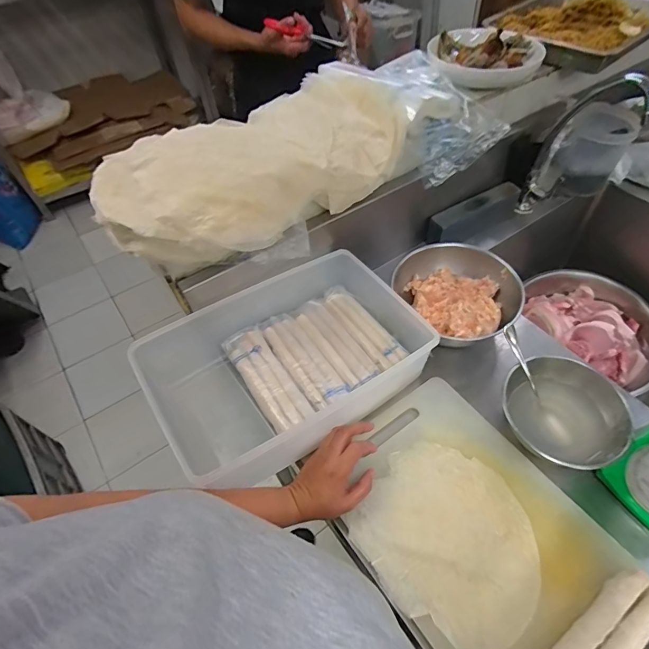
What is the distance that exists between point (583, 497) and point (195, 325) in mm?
624

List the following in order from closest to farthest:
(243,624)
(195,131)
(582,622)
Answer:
(243,624)
(582,622)
(195,131)

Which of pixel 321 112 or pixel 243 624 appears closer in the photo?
pixel 243 624

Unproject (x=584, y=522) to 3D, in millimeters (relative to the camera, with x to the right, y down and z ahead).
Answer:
(339, 258, 469)

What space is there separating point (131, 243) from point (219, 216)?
0.401ft

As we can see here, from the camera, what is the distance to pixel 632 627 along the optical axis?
0.39m

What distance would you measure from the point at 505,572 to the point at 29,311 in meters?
2.28

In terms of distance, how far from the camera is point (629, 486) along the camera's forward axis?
19.16 inches

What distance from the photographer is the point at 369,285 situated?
0.74 metres

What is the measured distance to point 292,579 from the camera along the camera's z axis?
251 mm

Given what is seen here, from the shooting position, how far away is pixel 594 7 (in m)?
0.86

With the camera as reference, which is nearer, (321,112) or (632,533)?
(632,533)

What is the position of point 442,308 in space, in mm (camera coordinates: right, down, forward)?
(207, -27, 672)

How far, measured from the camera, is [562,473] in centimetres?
53.0

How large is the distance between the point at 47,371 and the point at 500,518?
6.720 feet

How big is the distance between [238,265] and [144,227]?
0.456 feet

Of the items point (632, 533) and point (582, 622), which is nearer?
point (582, 622)

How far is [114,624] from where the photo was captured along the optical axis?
192 mm

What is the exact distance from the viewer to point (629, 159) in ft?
3.08

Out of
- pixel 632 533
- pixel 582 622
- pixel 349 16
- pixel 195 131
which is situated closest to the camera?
pixel 582 622

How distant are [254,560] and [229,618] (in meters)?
0.04

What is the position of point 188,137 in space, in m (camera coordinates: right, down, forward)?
(-0.195, -0.271, 0.607)

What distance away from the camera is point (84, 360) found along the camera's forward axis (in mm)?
1905
